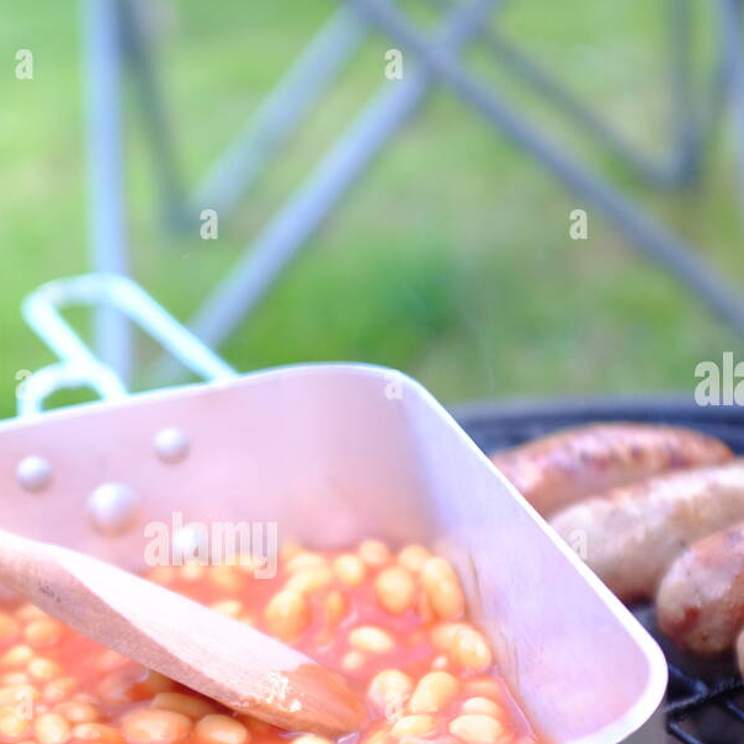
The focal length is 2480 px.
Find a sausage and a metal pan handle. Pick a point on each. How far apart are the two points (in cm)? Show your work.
Sausage: pixel (602, 460), depth ≈ 70.6 cm
Metal pan handle: pixel (81, 354), depth ≈ 68.5 cm
Difference across the image ≈ 15.0 cm
Depth difference = 70.6 - 68.5 = 2.1 cm
Total distance = sqrt(difference across the image^2 + depth difference^2) = sqrt(15.0^2 + 2.1^2) = 15.1 cm
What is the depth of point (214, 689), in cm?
60.7
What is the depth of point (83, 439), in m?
0.670
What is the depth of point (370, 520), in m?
0.681
